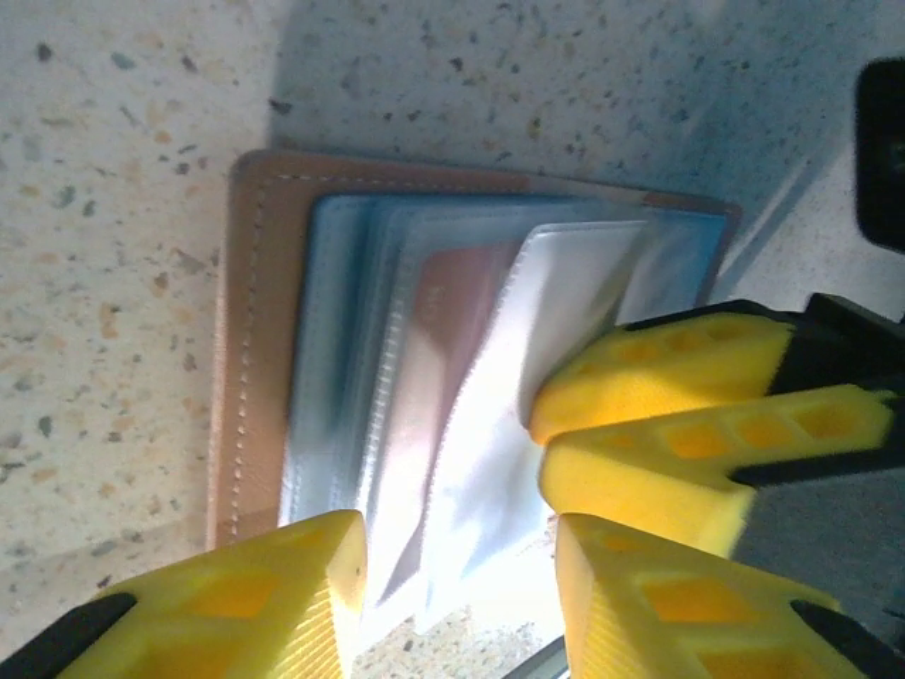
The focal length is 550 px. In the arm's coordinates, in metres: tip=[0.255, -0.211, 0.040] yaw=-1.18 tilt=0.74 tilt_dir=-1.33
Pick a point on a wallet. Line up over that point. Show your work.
Wallet: pixel (400, 307)
Spot straight below the gripper: (391, 475)
Gap right in the image ~ 0.005 m
Gap up in the image ~ 0.036 m
Image right, in the arm's axes = (cos(yaw), sin(yaw)) = (cos(-1.18), sin(-1.18)) = (0.381, -0.925)
Image up, in the arm's axes = (-sin(yaw), cos(yaw)) = (0.925, 0.381)
Move = gap right * image right + gap up * image up = 0.005 * (0.381, -0.925) + 0.036 * (0.925, 0.381) = (0.035, 0.009) m
Goal = tip + move = (0.255, -0.211) + (0.035, 0.009) = (0.290, -0.202) m
Distance to move = sqrt(0.035**2 + 0.009**2) = 0.036 m
Lined up already (within 0.02 m)? 0.036 >= 0.02, so no
